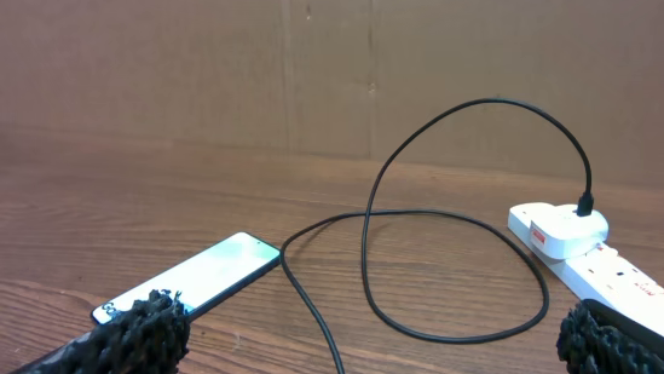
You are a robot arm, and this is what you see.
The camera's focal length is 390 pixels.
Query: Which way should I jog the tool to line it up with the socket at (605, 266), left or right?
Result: right
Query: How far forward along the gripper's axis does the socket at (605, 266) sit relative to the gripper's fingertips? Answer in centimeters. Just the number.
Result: 22.3
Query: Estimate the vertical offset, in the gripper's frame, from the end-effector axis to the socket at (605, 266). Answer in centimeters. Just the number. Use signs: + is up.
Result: -15.8
